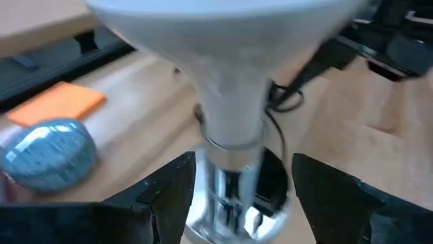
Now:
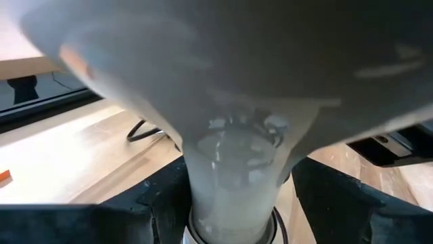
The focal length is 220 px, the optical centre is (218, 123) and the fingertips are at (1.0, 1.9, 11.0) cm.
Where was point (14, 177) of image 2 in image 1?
[109, 99]
